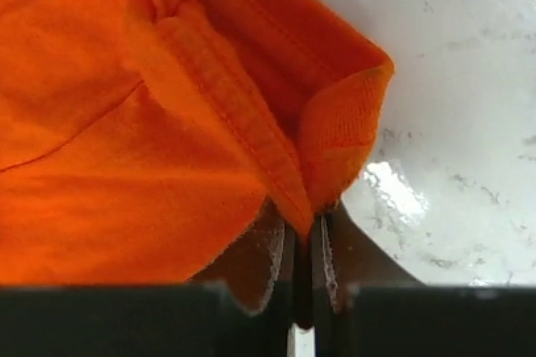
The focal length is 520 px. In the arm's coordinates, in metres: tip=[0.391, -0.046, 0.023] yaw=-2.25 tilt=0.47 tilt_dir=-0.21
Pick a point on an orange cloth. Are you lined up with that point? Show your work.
Orange cloth: pixel (102, 113)
Spot straight below the gripper: (310, 180)
Error right in the image ≈ -0.064 m
Error up in the image ≈ 0.018 m
Image right, in the arm's axes = (cos(yaw), sin(yaw)) = (cos(-2.25), sin(-2.25)) = (-0.628, -0.778)
Image up, in the arm's axes = (-sin(yaw), cos(yaw)) = (0.778, -0.628)
Move = error right · image right + error up · image up = -0.064 · (-0.628, -0.778) + 0.018 · (0.778, -0.628) = (0.054, 0.038) m
New position = tip + move = (0.391, -0.046) + (0.054, 0.038) = (0.445, -0.008) m
Distance to move = √(0.054² + 0.038²) = 0.066 m
Lined up (within 0.02 m)? 0.066 ≥ 0.02, so no
